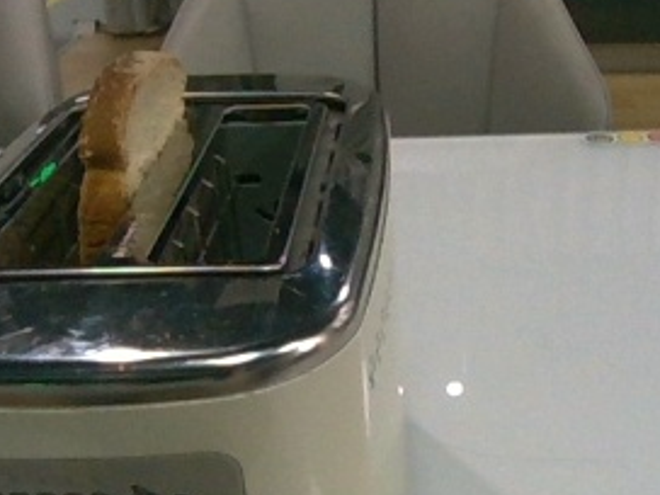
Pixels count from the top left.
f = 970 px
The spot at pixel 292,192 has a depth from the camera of 0.345 metres.
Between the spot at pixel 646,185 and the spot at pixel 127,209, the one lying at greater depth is the spot at pixel 646,185.
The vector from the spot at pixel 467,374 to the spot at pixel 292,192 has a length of 0.249 metres.
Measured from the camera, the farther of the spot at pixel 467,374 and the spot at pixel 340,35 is the spot at pixel 340,35.
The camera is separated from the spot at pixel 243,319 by 0.268 metres.
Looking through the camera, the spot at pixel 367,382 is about 0.296 metres away.
